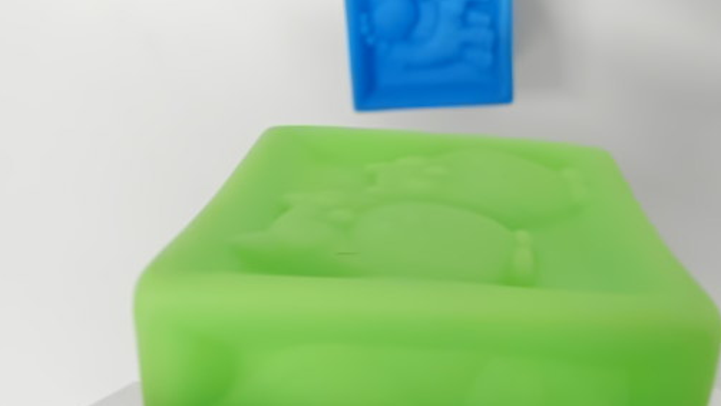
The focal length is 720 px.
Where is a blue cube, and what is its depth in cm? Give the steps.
Position in the image: (427, 0)
Edges: (349, 26), (511, 17)
Apparent size = √((511 − 349)² + (26 − 17)²) = 162 px
Real size ≈ 5.3 cm
Depth = focal length × real size / apparent size = 720 × 5.3 / 162 = 23.6 cm
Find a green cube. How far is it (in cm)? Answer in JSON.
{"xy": [396, 312], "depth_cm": 7.0}
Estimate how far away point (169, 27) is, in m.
0.29
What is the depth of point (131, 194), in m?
0.30
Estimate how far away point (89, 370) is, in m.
0.33
